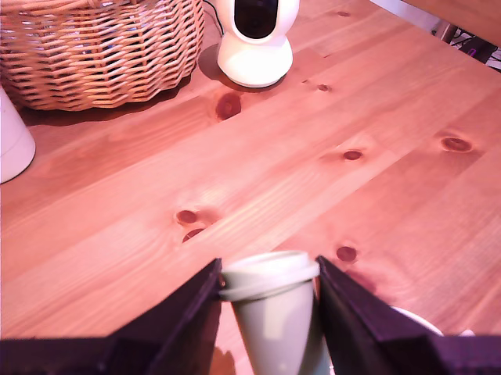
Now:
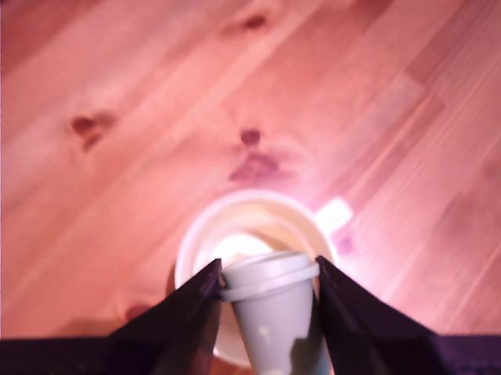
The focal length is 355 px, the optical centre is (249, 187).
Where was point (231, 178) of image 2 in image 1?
hidden
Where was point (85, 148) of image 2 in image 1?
[185, 239]
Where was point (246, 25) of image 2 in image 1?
[344, 156]
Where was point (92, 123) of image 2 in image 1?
[196, 217]
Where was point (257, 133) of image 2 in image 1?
[354, 252]
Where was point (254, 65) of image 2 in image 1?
[351, 189]
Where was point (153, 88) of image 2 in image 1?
[255, 195]
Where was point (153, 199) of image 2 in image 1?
hidden
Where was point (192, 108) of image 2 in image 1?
[290, 217]
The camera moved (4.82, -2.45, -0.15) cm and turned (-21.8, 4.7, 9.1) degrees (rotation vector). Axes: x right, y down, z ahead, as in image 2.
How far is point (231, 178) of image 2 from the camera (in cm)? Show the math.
Same point in image 1: hidden, so can't triangulate
Depth ≈ 26.0 cm
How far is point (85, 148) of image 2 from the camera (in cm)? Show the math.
Same point in image 1: (185, 239)
Lens distortion: small
Without the rotation = (185, 239) rotated by (21.8, -4.7, -9.1) degrees = (152, 115)
Disparity in x = 152 − 85 = 67 px
Pixels from centre = 152 − 249 = -97 px
Depth = (focal length × move right − pixels from centre × move ahead) ÷ disparity = (355 × 4.82 − (-97) × (-0.15)) ÷ 67 = (1711.1 − 14.55) ÷ 67 = 1696.55 ÷ 67 = 25.3 cm
